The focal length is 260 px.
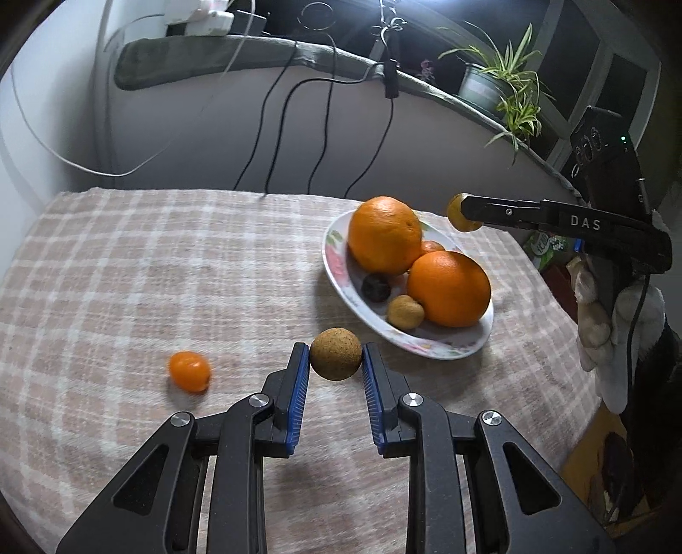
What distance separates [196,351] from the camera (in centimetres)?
15.5

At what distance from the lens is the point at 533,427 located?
0.176 meters

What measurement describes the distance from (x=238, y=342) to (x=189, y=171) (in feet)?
1.175

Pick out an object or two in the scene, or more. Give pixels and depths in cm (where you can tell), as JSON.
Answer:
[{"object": "white plate", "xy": [337, 259], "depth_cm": 21.8}, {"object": "rough brown ball-shaped fruit", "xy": [335, 353], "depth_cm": 11.0}, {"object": "tan fruit", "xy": [405, 311], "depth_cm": 19.5}, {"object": "kumquat", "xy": [191, 370], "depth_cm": 13.1}, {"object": "dark fruit", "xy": [376, 287], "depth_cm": 21.2}, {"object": "small orange fruit", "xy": [433, 246]}]

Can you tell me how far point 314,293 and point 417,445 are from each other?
168 millimetres

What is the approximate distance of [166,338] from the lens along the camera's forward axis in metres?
0.153

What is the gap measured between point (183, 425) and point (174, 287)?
0.151 metres

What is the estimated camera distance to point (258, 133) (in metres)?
0.350

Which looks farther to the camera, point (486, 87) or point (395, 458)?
point (486, 87)

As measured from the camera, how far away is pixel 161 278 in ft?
0.592

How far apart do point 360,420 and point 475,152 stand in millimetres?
552

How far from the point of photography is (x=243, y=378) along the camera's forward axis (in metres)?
0.156

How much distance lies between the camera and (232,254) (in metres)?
0.221

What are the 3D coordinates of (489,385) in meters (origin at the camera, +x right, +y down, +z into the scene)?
(0.143, 0.095, 0.200)

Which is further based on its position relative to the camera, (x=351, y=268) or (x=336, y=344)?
(x=351, y=268)

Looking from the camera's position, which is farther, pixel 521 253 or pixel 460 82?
pixel 460 82

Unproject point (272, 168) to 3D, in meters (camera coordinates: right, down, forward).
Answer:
(-0.108, -0.192, 0.403)

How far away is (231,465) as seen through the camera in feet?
0.161
